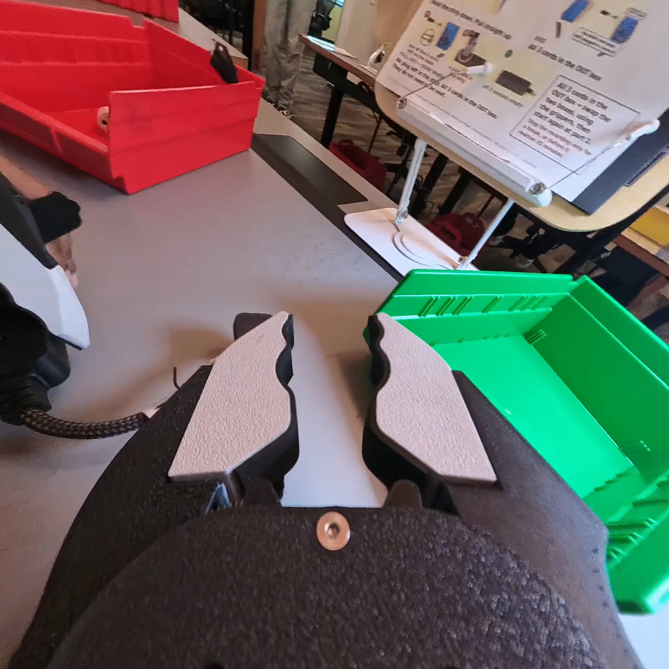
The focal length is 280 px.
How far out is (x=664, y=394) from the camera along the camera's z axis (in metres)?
0.29

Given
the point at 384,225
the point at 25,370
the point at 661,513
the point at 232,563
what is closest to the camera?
the point at 232,563

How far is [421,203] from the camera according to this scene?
198.8 centimetres

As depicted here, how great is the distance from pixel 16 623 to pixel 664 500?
0.38m

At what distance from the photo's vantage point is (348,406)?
248 millimetres

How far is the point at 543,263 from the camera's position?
2.46m

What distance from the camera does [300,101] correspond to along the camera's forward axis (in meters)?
3.42

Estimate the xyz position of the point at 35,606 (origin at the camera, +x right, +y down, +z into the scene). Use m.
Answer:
(-0.140, 0.127, 0.131)

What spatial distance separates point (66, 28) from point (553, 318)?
0.73 meters

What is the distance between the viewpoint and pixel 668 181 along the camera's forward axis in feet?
0.81

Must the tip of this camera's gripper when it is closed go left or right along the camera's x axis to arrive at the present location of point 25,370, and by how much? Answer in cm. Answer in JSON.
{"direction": "left", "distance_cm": 16.7}

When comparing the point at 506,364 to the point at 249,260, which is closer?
the point at 249,260

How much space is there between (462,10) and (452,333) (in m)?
0.36

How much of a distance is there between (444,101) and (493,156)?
9.7cm

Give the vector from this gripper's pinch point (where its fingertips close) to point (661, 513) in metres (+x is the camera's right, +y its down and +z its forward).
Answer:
(0.216, 0.126, 0.041)

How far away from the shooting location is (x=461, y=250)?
1.64 m

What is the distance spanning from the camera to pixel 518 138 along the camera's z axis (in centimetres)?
29.4

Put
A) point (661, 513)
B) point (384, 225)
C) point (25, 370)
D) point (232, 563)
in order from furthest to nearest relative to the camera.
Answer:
point (384, 225) → point (661, 513) → point (25, 370) → point (232, 563)

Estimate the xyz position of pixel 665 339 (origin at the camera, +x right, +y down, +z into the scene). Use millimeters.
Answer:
(2805, 40, 2377)

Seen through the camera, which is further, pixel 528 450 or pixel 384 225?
pixel 384 225

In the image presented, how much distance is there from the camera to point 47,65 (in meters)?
0.35

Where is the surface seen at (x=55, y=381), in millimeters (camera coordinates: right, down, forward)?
(-164, 28, 165)

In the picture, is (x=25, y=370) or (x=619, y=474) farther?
(x=619, y=474)

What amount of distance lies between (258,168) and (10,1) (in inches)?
11.55

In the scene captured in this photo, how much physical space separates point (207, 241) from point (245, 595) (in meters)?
0.34

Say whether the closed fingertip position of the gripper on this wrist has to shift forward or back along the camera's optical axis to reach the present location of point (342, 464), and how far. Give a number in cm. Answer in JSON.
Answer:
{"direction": "forward", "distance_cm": 7.1}

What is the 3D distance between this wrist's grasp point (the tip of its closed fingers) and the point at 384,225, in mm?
392
